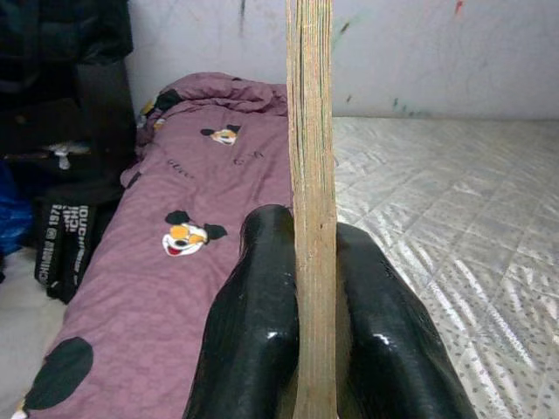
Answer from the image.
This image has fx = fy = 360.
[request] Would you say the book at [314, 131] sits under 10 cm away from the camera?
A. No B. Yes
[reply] B.
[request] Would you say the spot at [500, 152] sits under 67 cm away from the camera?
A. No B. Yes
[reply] A.
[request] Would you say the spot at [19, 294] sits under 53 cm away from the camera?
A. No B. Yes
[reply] A.
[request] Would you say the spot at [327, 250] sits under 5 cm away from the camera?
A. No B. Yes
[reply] A.
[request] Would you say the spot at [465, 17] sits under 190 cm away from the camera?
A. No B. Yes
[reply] B.
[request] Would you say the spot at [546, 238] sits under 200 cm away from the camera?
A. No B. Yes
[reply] B.
